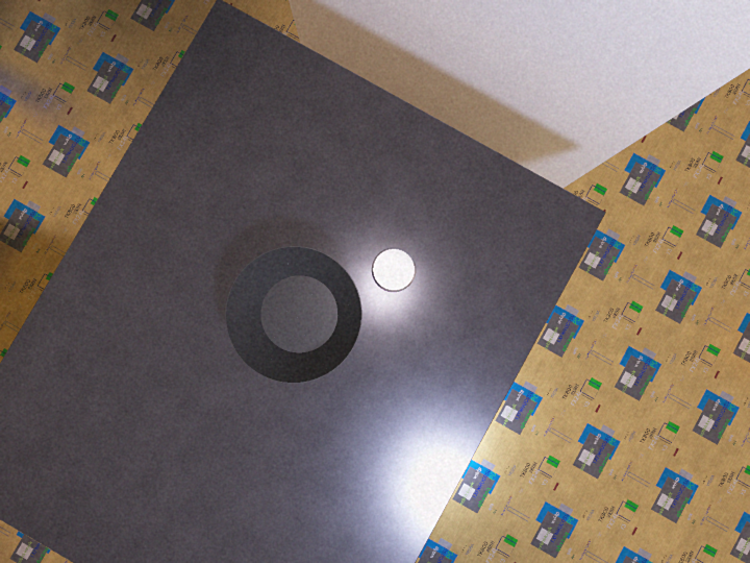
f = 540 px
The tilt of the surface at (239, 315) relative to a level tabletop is 56 deg.
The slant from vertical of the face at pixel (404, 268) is 90 deg.
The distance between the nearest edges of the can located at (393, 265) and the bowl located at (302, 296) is 5 cm.
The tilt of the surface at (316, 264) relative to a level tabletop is 55 deg.
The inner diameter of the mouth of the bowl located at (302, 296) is 24 cm.
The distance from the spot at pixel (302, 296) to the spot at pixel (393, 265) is 19 cm.
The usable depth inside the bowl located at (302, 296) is 7 cm.
